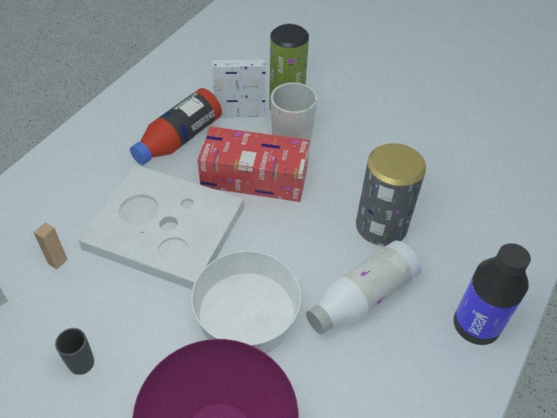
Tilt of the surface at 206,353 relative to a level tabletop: 63°
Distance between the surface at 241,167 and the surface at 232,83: 15.2 cm
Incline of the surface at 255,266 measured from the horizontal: 81°
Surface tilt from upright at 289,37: 90°
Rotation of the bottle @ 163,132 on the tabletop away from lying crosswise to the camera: 51°
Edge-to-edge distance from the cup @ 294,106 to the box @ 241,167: 1.5 cm
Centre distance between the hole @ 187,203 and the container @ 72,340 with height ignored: 23.5 cm
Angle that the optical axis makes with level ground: 50°
